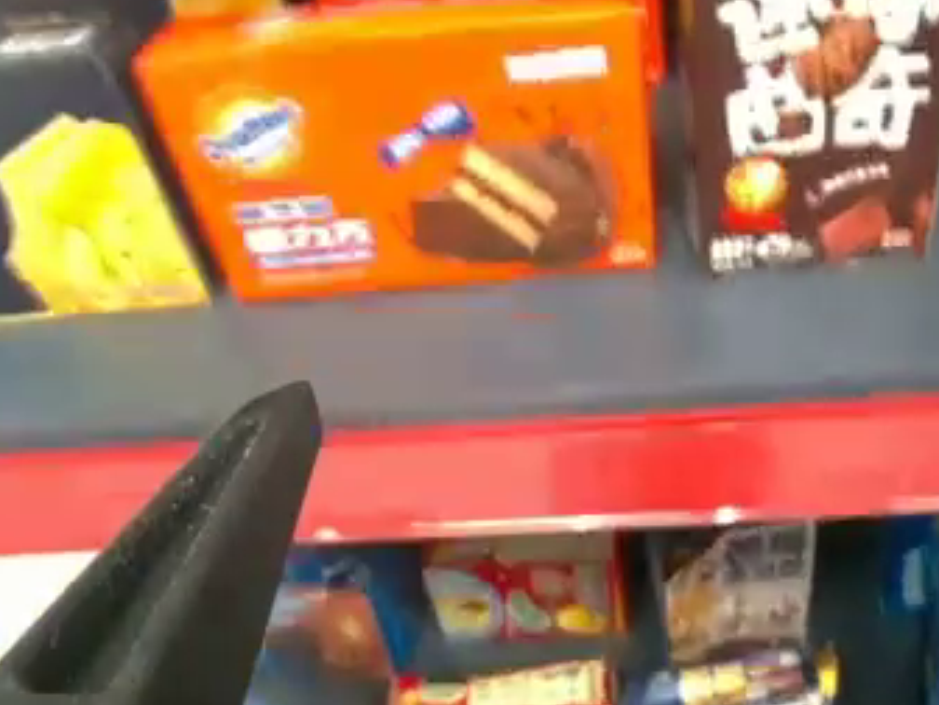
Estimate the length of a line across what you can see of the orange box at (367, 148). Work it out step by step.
True span ≈ 16.7 cm
Endpoints: (177, 165), (645, 124)
Span in the image = √((645 - 177)² + (165 - 124)²) = 470 px
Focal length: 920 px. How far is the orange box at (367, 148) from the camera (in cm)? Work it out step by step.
Depth = focal length × true span / span in the image = 920 × 16.7 / 470 = 32.7 cm
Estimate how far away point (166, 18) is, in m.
0.45
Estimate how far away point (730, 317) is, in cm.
33.8
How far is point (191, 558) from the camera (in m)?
0.09
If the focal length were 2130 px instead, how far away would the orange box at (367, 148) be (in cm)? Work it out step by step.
Depth = focal length × true span / span in the image = 2130 × 16.7 / 470 = 75.7 cm
